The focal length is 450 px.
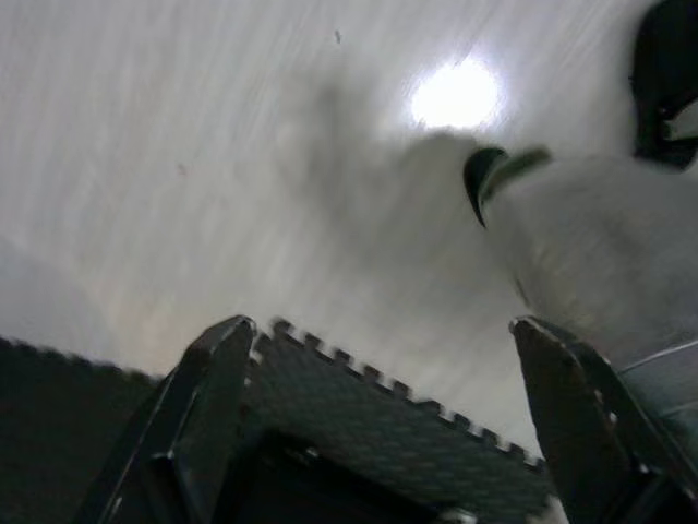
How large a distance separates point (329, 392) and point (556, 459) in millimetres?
675

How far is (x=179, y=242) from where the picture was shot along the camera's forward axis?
2.139ft

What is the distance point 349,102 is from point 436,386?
454mm

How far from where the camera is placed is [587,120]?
1.779 ft

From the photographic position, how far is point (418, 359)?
2.294ft

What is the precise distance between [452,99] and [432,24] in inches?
3.49

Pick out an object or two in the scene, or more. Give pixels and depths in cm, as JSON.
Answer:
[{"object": "dark foam mat", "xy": [371, 427], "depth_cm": 75.0}]

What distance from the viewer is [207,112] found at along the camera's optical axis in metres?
0.57

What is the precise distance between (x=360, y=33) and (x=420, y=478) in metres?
0.70

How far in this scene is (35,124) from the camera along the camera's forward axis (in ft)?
1.93

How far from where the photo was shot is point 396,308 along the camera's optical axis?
2.200 ft

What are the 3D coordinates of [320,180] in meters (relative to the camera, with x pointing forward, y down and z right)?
(0.619, -0.112, -0.045)

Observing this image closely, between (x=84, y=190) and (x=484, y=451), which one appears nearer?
(x=84, y=190)

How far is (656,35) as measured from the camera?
1.587ft

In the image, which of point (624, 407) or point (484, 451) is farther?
point (484, 451)

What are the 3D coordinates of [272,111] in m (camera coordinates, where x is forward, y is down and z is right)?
(0.559, -0.188, -0.101)

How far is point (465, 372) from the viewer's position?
27.53 inches

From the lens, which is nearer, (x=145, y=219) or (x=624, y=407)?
(x=624, y=407)
